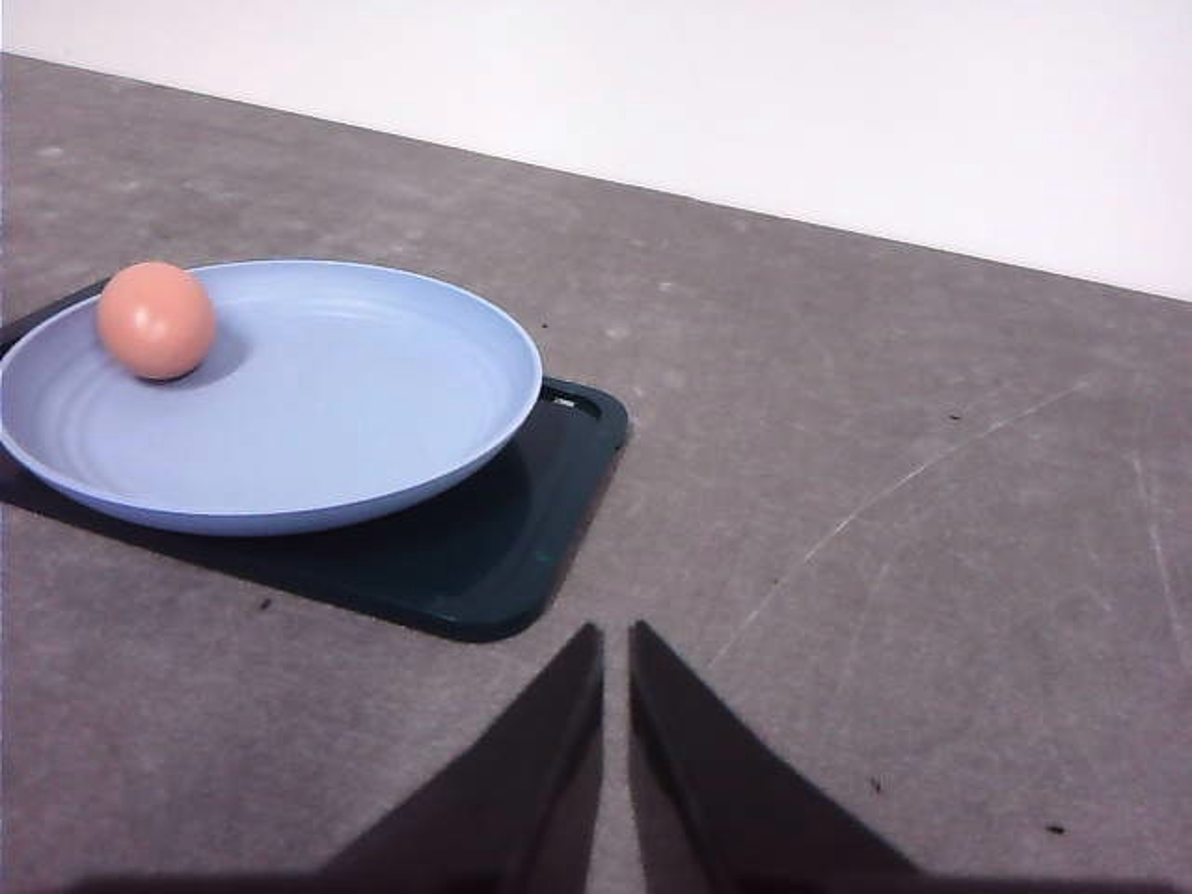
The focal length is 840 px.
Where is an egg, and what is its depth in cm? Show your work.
Pixel: (155, 315)
Edges: (118, 358), (196, 280)
Size in the image = √((196 − 118)² + (358 − 280)²) = 110 px
Actual size ≈ 4.4 cm
Depth = focal length × actual size ÷ size in the image = 840 × 4.4 ÷ 110 = 33.6 cm
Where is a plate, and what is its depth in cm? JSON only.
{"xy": [354, 390], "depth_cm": 37.0}
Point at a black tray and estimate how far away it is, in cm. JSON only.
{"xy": [460, 567], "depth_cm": 29.2}
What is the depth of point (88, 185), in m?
0.534
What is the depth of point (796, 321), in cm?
53.2
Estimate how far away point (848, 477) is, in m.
0.388
